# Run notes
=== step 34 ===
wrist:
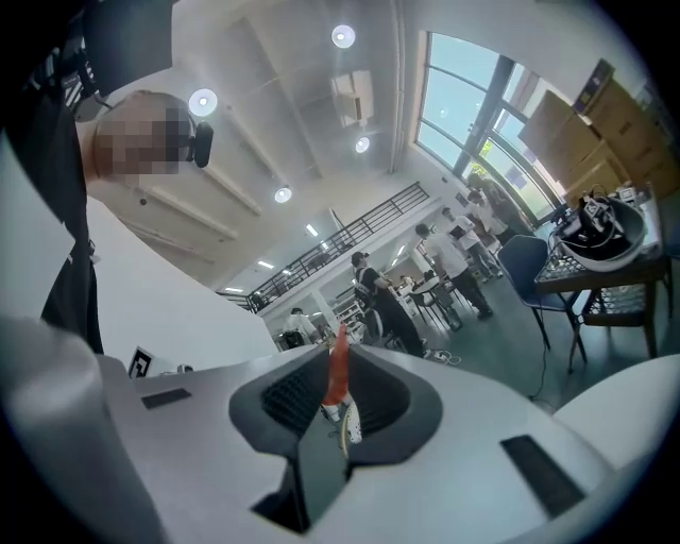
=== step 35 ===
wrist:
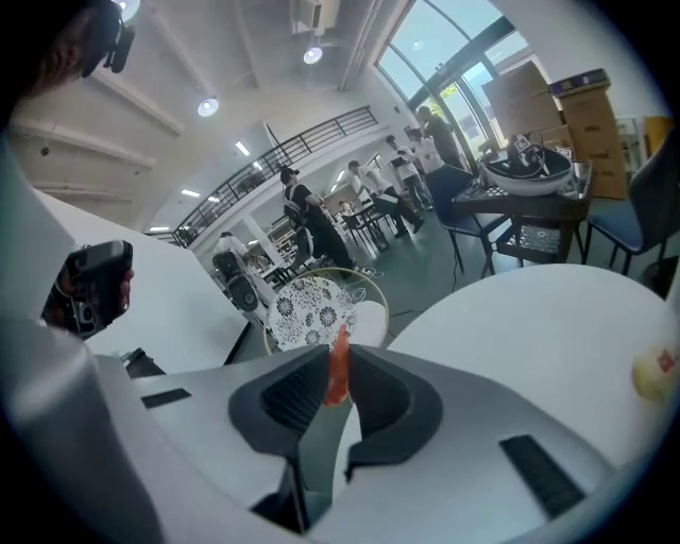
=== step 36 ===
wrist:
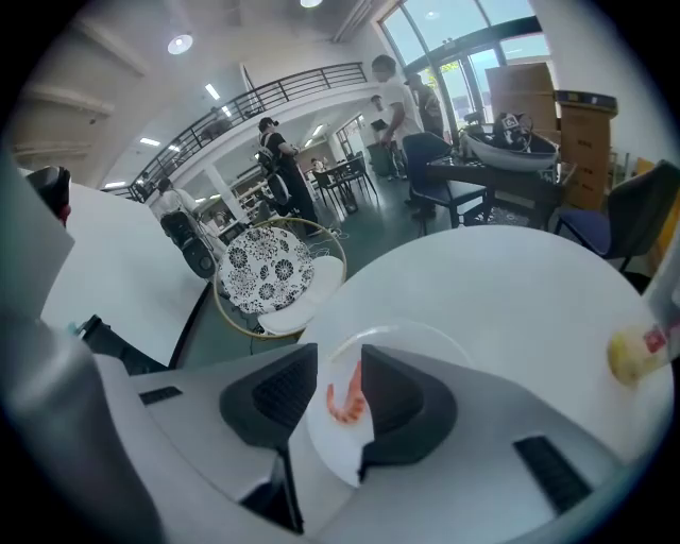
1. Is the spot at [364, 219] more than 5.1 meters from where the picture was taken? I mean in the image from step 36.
no
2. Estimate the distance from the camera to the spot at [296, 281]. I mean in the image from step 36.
approximately 0.67 meters
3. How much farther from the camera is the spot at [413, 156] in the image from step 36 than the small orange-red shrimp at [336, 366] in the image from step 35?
0.80 meters
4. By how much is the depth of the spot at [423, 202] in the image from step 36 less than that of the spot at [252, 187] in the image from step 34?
3.36 meters
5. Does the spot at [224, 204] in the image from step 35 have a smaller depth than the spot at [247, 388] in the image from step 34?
no
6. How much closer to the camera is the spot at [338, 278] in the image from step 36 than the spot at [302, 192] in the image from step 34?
4.69 meters
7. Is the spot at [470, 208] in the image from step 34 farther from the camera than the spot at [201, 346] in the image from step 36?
yes
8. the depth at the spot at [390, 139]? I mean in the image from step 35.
approximately 2.61 meters
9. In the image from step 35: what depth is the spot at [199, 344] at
approximately 1.78 meters
